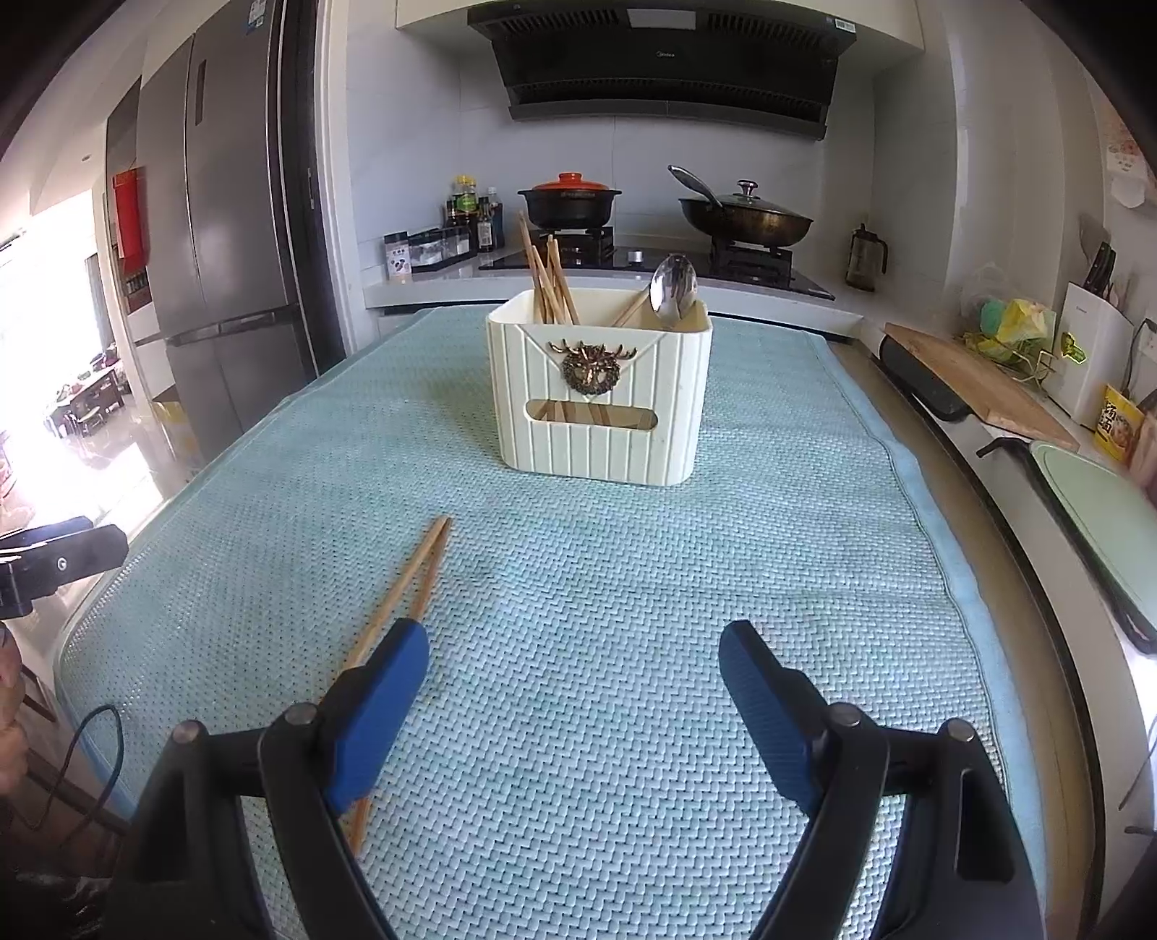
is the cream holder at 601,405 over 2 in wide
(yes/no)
Yes.
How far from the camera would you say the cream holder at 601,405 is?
~31 cm.
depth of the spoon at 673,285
~34 cm.
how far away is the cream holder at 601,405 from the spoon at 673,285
~14 cm.
